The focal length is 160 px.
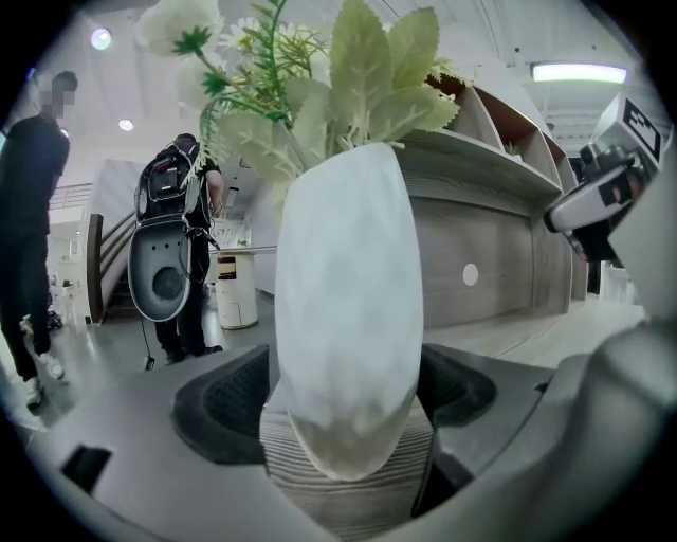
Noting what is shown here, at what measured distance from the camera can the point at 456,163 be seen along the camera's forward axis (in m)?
0.23

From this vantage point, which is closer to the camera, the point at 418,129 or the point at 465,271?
the point at 418,129

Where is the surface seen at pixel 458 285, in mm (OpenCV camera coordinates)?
(264, 34, 310)

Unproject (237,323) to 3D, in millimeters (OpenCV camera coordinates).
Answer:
(-976, 506, 1320)

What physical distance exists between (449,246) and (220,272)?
1.59 m

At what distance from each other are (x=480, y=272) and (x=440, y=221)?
0.534ft

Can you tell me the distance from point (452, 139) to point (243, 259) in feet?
5.18

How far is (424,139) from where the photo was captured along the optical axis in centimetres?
18.5

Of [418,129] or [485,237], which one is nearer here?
[418,129]

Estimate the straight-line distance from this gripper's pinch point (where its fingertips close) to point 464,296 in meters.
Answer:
0.34

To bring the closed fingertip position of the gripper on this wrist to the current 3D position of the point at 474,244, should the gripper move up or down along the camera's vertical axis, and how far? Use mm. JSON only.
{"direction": "up", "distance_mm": 114}

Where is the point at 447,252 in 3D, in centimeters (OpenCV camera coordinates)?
(23.2, -3.8, 30.7)

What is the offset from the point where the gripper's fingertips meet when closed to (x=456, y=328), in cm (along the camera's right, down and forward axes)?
(24.8, 7.7, 18.7)

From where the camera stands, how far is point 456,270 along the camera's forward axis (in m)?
0.31

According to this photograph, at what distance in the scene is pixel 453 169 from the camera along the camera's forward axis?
0.25m

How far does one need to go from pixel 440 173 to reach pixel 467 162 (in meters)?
0.06

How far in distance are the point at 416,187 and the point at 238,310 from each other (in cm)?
162.1

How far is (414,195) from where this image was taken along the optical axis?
0.29 meters

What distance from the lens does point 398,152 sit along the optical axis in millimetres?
228

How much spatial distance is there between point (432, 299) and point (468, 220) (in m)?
0.20

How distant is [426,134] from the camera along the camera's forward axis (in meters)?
0.18

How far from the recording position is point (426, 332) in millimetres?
298

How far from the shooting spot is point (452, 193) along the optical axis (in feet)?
0.95
